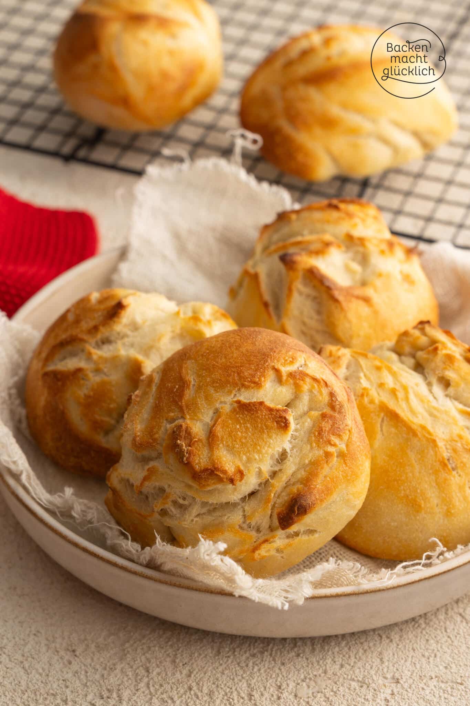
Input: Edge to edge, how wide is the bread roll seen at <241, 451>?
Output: Close to 3.5 in.
